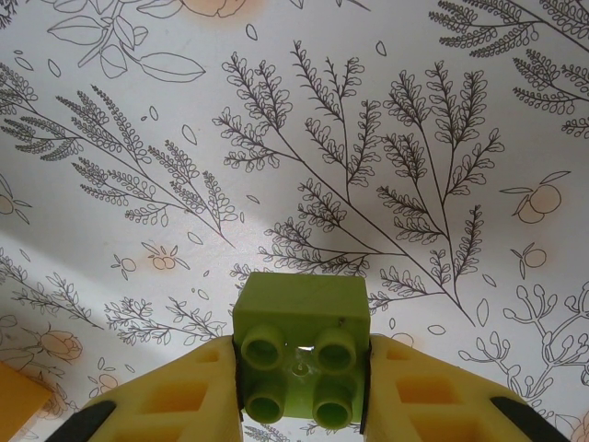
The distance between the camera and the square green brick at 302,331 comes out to 82mm.
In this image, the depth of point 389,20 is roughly 99mm.
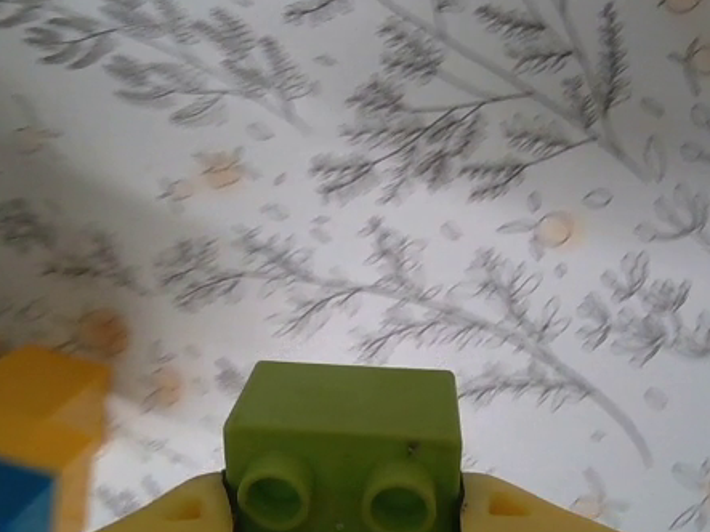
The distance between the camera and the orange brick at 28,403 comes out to 175mm.
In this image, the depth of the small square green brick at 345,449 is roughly 81mm.
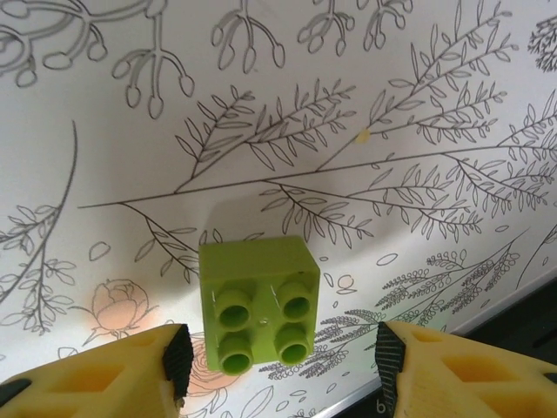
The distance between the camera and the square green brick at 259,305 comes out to 89mm.
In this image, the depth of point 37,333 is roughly 100mm.
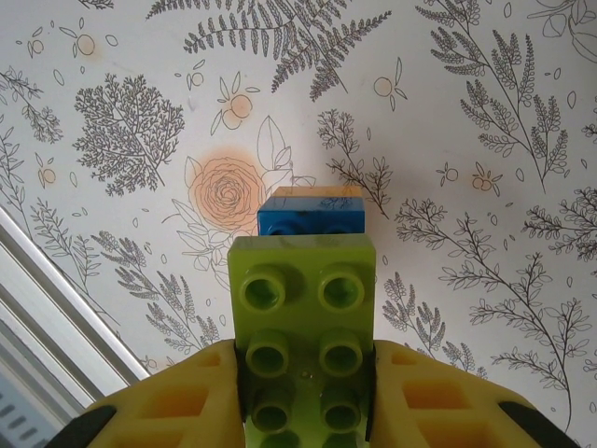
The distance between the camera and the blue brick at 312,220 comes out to 105mm.
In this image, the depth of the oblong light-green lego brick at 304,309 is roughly 80mm.
